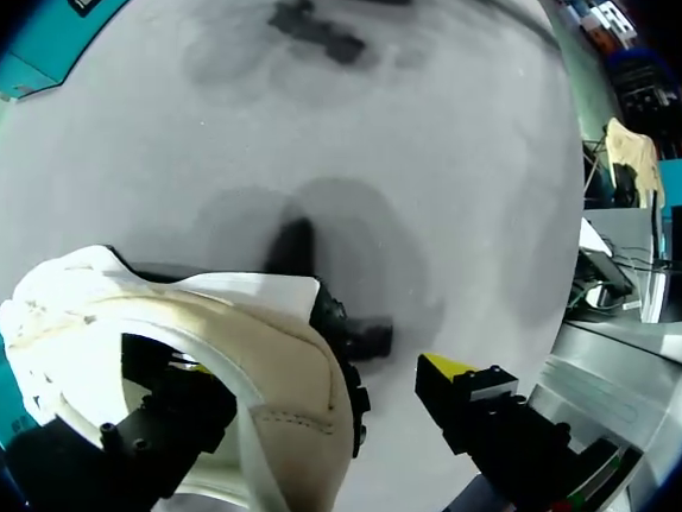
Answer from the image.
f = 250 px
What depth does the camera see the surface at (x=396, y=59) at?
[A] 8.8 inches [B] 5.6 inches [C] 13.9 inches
[B] 5.6 inches
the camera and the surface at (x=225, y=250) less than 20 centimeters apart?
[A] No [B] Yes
[B] Yes
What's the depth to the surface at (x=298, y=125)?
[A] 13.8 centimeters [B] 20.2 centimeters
[A] 13.8 centimeters
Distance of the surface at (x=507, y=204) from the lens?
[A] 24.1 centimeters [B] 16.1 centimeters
[B] 16.1 centimeters
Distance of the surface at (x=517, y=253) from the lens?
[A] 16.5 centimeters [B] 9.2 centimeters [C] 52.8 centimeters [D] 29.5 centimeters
[A] 16.5 centimeters
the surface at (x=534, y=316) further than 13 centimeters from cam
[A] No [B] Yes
[B] Yes
